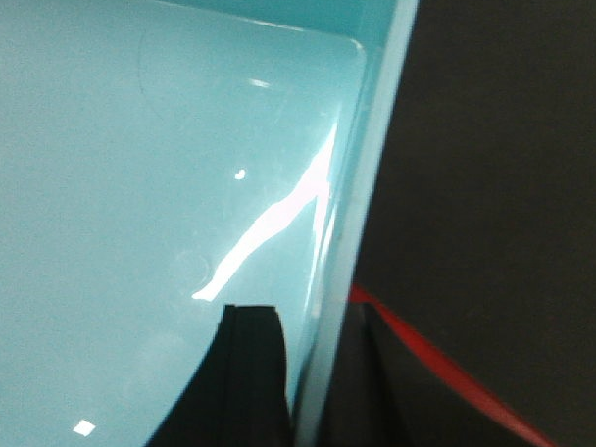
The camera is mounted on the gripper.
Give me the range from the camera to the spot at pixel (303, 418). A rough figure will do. 77 mm.
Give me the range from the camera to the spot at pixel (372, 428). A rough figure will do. 73 mm.
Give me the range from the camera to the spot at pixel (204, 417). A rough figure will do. 73 mm.
